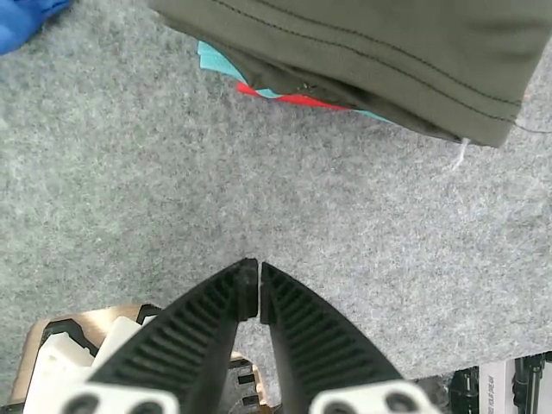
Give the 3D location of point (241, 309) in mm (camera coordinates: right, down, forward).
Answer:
(-14, 32, 122)

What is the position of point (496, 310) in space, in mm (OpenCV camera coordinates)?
(142, 69, 262)

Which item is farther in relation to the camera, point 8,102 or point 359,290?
point 359,290

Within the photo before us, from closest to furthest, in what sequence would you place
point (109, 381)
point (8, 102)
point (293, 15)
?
1. point (109, 381)
2. point (293, 15)
3. point (8, 102)

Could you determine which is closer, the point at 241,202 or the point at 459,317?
the point at 241,202

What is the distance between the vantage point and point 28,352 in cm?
23.3

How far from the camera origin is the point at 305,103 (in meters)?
0.207

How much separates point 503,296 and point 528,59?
0.174 meters

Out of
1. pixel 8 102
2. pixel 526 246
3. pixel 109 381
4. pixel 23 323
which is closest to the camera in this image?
pixel 109 381

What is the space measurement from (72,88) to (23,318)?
135 mm

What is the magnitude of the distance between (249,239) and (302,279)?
42mm

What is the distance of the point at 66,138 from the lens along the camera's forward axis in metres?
0.202

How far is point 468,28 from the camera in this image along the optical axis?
13.6cm

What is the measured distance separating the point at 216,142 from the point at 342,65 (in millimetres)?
91

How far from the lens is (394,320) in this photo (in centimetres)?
25.5

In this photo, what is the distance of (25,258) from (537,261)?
312 mm

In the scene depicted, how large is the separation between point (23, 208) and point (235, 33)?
152mm

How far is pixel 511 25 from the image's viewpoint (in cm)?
13.6

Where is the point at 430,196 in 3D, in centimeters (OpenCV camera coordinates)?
(8.8, -0.7, 23.5)

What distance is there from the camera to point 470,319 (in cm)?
26.2

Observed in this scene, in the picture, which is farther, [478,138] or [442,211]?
[442,211]

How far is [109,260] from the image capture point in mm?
221

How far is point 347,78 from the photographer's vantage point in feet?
0.474
